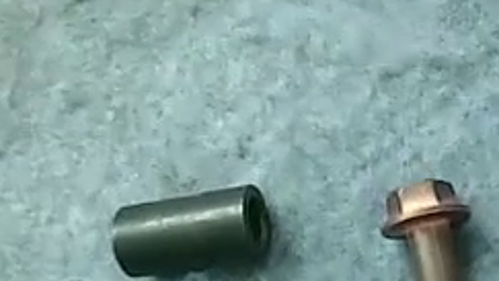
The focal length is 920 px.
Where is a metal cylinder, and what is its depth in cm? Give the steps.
Pixel: (218, 228)
Edges: (114, 246), (270, 220)
Size in pixels = sqrt((270 - 114)^2 + (246 - 220)^2) = 158 px
True size ≈ 3.7 cm
Distance from the camera = focal length * true size / size in pixels = 920 * 3.7 / 158 = 21.5 cm
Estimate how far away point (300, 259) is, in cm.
22.3
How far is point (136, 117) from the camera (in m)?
0.243
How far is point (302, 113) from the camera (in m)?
0.231
